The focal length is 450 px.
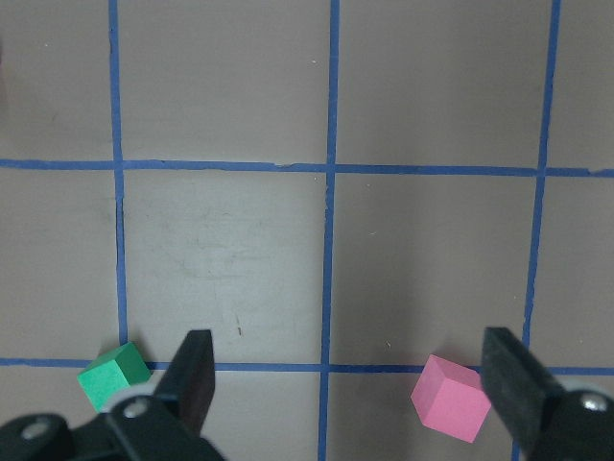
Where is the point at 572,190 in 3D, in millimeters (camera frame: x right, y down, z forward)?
(294, -44, 511)

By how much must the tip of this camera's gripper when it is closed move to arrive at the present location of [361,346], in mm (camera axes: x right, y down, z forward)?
(44, 100, 373)

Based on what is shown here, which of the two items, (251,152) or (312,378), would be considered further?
(312,378)

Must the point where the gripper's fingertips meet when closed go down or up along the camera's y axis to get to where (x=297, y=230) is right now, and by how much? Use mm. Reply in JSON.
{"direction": "up", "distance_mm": 37}

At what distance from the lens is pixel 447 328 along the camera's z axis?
20.89 inches

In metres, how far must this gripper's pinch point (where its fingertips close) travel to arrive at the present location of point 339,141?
0.368

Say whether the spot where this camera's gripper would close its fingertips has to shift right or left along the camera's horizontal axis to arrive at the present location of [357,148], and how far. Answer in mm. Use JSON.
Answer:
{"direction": "right", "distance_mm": 36}

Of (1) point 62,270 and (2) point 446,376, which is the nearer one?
(2) point 446,376

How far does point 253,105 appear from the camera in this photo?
49.5 centimetres

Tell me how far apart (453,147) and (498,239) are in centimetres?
11.9

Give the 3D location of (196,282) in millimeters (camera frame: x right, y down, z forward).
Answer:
(-137, 62, 520)

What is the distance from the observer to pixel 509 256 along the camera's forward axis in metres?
0.520

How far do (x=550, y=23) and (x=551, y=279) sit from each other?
0.936ft

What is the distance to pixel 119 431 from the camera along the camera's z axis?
91 millimetres

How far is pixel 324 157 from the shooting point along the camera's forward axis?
0.503 meters

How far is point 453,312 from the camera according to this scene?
0.528 metres

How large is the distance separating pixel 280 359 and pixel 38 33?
1.480ft

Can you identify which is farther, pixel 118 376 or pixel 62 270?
pixel 62 270

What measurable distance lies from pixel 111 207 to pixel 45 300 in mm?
136

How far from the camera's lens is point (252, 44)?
486mm

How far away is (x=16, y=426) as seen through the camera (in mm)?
92

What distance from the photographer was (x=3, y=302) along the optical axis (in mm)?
521

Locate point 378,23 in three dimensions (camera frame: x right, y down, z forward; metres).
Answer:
(0.069, -0.222, 0.485)

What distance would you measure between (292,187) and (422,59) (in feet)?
0.658

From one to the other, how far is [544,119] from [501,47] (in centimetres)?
9.3
